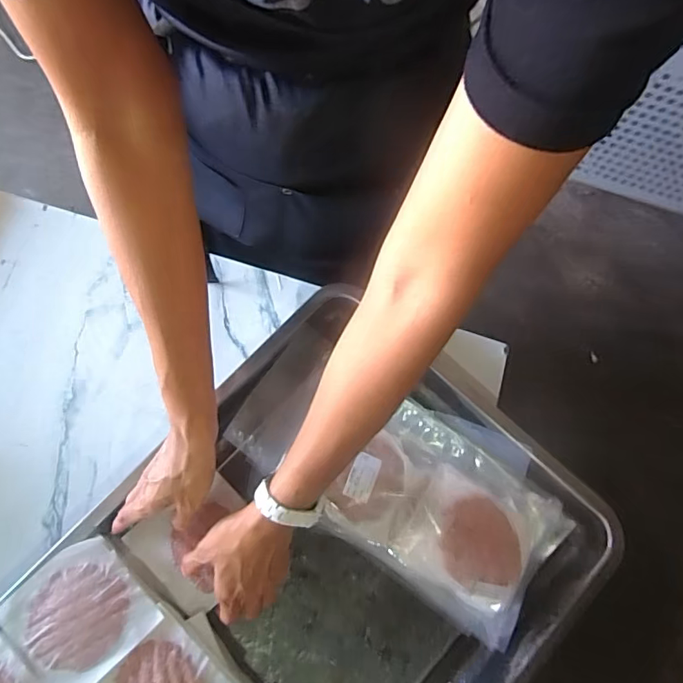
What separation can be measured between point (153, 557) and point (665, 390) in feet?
4.526

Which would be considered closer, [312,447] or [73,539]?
[312,447]

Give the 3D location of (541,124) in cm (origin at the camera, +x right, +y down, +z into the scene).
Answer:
(7.7, -8.4, 20.5)

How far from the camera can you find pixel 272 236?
529mm

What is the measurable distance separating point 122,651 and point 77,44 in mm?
451

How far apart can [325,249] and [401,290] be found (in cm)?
25.9

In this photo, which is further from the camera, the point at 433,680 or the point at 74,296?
the point at 74,296

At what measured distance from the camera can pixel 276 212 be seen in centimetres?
48.1

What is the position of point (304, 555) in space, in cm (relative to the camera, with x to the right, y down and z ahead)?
(-3.9, 21.8, 47.5)

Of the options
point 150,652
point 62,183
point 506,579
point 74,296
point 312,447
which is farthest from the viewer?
point 62,183

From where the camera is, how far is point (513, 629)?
17.65 inches

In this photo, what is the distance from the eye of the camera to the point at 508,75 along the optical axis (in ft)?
0.657

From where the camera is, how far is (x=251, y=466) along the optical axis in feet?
1.569

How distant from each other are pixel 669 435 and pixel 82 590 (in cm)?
141.8

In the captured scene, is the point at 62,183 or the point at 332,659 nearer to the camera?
the point at 332,659

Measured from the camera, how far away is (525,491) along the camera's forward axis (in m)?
0.499

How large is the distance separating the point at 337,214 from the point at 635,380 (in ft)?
4.069

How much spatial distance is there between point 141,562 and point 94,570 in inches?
1.71

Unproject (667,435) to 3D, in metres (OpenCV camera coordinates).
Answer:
(0.832, 0.250, 1.332)

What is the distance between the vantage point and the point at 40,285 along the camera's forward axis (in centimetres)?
52.6

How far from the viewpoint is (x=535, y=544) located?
0.476 meters

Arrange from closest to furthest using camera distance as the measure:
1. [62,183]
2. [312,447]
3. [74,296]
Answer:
1. [312,447]
2. [74,296]
3. [62,183]

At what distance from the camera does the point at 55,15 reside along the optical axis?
22.6 cm
